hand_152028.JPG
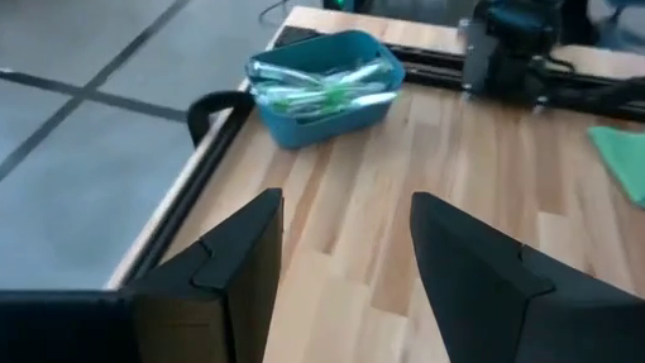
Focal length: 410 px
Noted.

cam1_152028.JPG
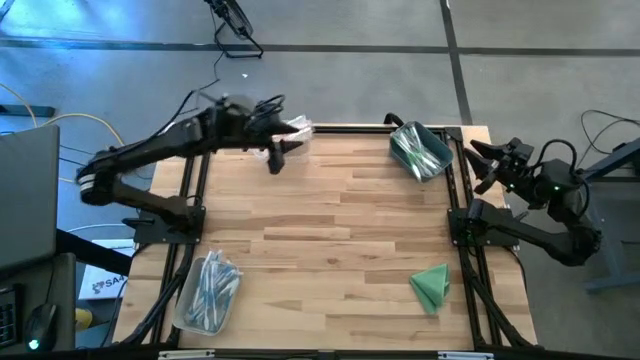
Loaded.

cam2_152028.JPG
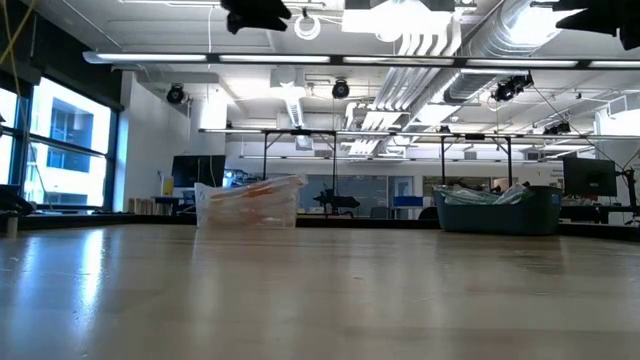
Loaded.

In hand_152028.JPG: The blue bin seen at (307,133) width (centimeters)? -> ~21.3 cm
